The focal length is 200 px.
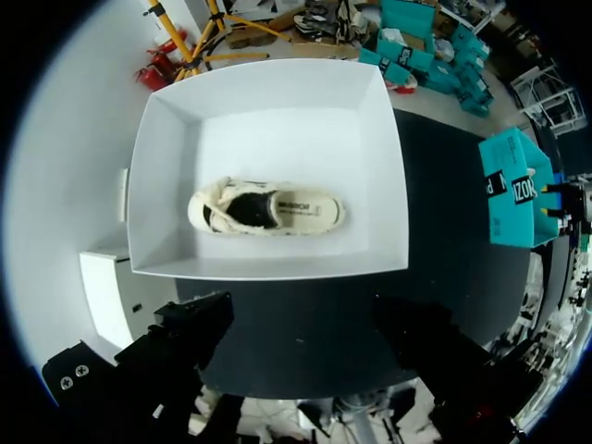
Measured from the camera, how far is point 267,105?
326 mm

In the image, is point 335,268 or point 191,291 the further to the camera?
point 191,291

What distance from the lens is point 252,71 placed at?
8.75 inches

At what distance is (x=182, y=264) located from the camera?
0.28 metres

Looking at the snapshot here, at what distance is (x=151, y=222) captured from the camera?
25.6cm

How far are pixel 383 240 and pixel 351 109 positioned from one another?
0.887 ft

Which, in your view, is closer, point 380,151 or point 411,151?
point 380,151

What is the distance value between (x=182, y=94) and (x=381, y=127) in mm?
334

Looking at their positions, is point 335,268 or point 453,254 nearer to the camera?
point 335,268

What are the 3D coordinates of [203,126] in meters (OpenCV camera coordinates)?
(-0.208, -0.216, 0.339)

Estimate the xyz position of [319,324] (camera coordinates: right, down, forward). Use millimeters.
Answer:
(35, 188, 347)

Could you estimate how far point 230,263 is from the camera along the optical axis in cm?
29.6

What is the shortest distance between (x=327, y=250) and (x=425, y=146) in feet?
1.04

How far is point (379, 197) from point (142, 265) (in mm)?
389

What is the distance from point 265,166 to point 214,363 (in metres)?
0.46

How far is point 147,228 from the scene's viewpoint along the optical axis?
24.5 cm

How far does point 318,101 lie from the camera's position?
317mm

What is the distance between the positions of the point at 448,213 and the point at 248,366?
56.7 cm

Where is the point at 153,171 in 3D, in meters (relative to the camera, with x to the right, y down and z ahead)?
(-0.254, -0.096, 0.253)

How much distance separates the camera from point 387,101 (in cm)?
20.6

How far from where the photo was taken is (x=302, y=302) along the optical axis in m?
0.35
